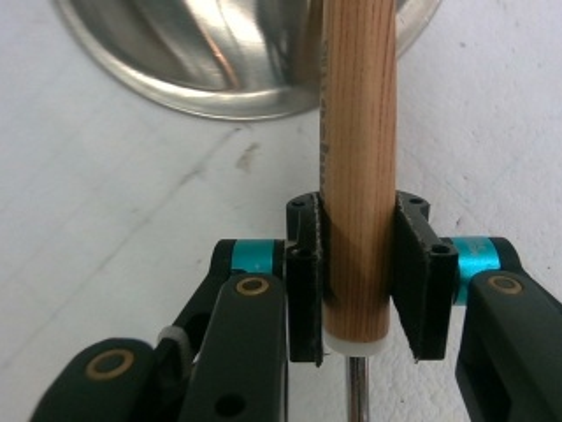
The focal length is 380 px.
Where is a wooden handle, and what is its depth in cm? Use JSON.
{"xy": [357, 127], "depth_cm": 8.5}
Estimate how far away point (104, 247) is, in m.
0.132
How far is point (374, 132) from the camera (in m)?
0.085
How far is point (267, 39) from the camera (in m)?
0.124
